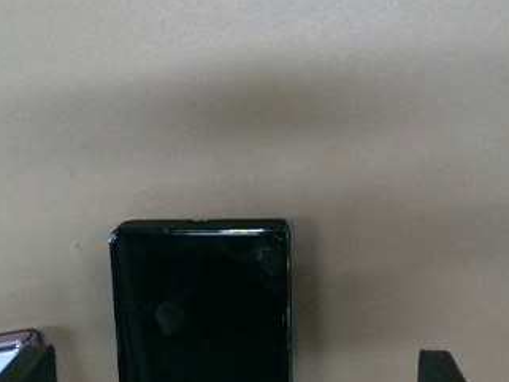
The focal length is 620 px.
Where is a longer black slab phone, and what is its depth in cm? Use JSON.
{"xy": [200, 286], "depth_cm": 24.0}
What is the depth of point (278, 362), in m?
0.246
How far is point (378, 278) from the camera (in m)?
0.250
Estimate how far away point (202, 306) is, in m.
0.242
